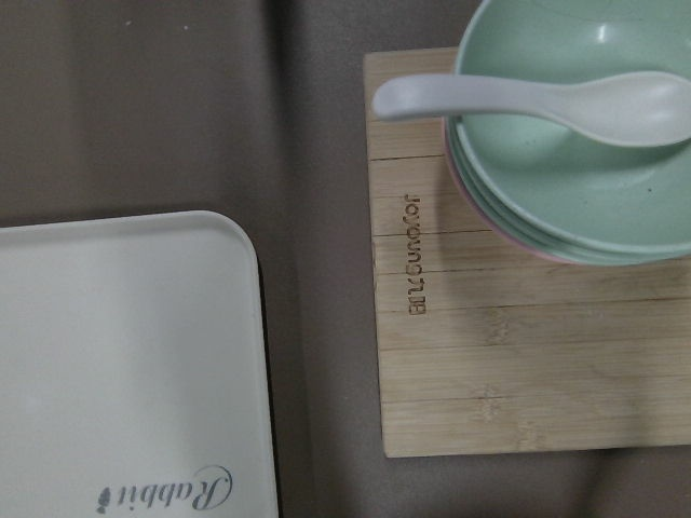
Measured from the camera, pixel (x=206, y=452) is 31.4 cm away.
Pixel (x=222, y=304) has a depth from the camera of 31.3 cm.
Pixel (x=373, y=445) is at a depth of 31.0 cm.
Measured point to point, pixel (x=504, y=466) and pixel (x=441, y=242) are 14.5 cm apart.
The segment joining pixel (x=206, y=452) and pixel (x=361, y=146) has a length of 21.5 cm.
